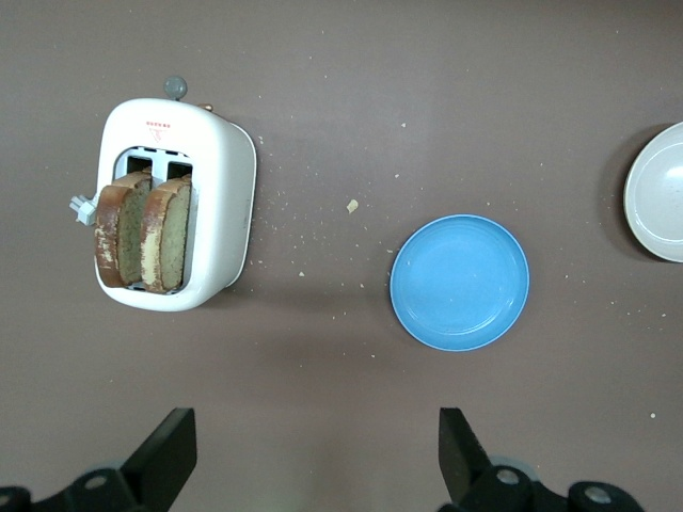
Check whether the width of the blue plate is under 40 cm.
Yes
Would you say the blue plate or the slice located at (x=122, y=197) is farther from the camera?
blue plate
